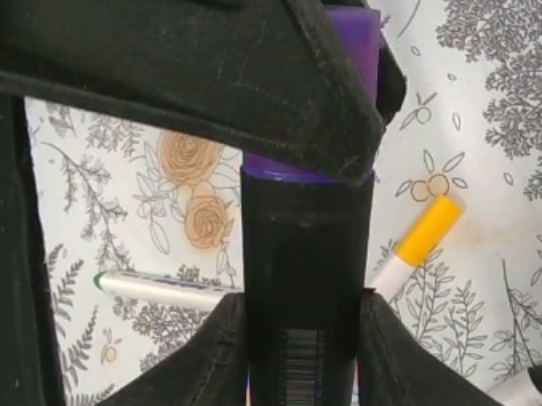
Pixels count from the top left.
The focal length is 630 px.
Depth of the spot at pixel [395, 141] from the viewer in centimetres?
27 cm

How far back from the lens is the spot at pixel [536, 19] in centimetres?
25 cm

At what distance from the camera does the spot at pixel [155, 387] appear in centimetres?
9 cm

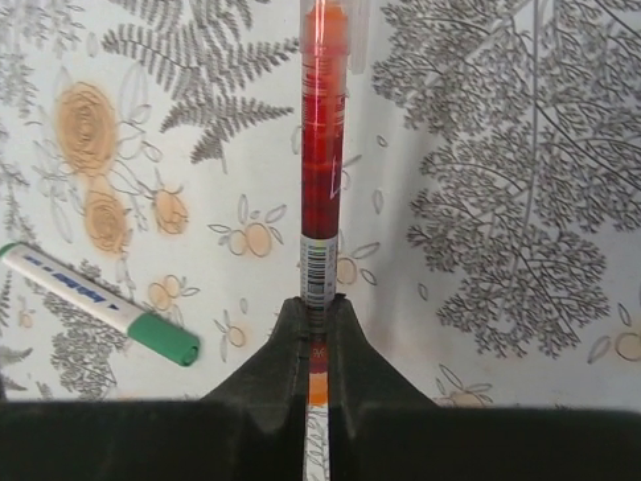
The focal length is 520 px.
Depth of the spot at pixel [13, 374] from the viewer in centimetres?
29 cm

How far back from the lens is the spot at pixel [411, 230] in centimetres?
17 cm

At what distance from the camera does the spot at pixel [373, 23] appear in centimetres?
16 cm

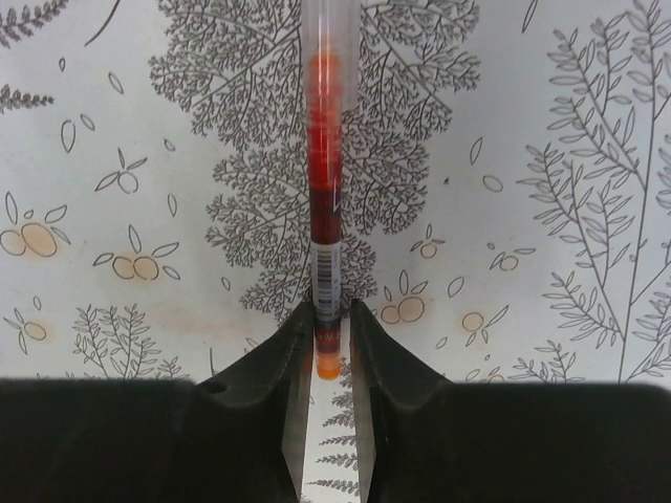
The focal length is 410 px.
Depth of the spot at pixel [348, 315] from the viewer in centimetres?
15 cm

How far back from the lens is the spot at pixel [182, 113] in centimetres?
12 cm

At what distance from the camera does the spot at pixel [567, 36] appear in centimetres?
11 cm

